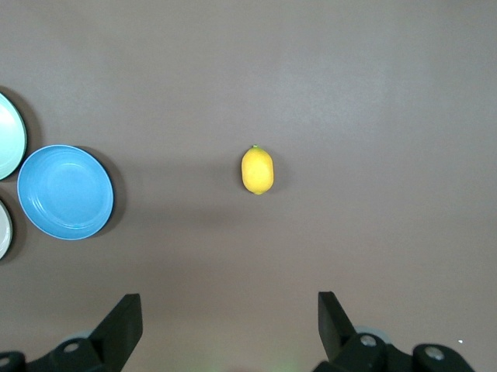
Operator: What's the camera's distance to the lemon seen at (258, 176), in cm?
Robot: 53.9 centimetres
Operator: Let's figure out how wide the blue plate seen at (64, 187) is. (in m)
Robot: 0.192 metres
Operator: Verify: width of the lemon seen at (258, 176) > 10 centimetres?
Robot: nope
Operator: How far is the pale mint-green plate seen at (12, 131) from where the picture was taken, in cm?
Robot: 59.1 centimetres
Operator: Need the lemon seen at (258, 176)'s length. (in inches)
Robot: 3.5 inches
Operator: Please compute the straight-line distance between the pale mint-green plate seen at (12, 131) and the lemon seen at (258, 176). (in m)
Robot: 0.497 metres
